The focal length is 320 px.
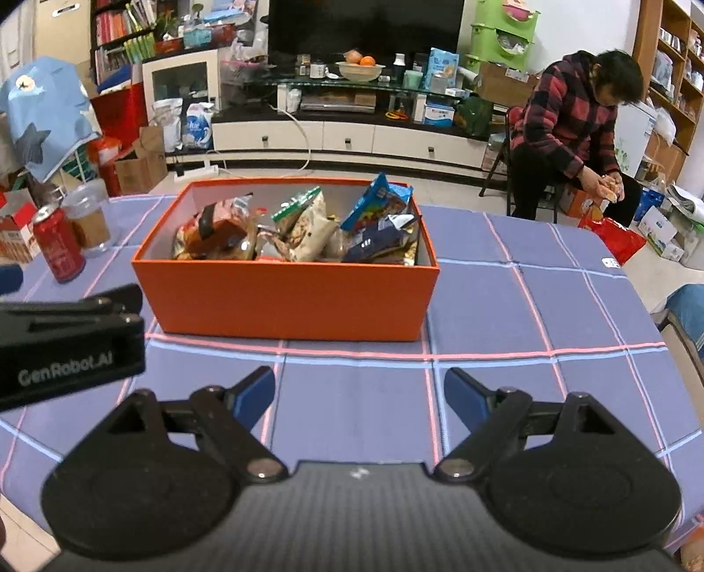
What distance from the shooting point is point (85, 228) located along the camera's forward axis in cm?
36.6

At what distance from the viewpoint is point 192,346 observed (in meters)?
0.32

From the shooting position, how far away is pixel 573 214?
1549 mm

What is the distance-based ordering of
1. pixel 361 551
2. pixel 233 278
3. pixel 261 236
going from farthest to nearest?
pixel 261 236
pixel 233 278
pixel 361 551

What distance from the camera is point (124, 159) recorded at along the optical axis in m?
1.21

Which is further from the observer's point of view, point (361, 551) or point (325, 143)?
point (325, 143)

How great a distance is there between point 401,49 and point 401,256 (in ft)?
5.30

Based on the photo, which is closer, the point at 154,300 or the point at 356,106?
the point at 154,300

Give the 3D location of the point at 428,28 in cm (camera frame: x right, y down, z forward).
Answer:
(33.7, -136.4, 126.0)

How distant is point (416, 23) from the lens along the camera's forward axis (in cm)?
124.6

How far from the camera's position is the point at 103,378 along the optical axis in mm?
75

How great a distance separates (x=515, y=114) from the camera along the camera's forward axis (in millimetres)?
1203

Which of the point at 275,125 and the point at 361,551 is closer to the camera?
the point at 361,551

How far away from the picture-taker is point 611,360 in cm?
34.7

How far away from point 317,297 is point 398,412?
0.13 m

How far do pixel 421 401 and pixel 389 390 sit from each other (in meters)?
0.03

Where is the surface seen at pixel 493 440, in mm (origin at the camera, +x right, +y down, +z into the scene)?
(30, 34, 65)

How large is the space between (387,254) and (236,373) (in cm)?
18.9

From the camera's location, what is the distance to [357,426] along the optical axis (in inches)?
10.86

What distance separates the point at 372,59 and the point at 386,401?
1.59 m

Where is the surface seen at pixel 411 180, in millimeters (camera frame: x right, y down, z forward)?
(239, -561, 1569)

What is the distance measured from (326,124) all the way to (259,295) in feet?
4.47

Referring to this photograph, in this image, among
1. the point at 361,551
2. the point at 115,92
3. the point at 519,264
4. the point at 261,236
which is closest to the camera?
the point at 361,551
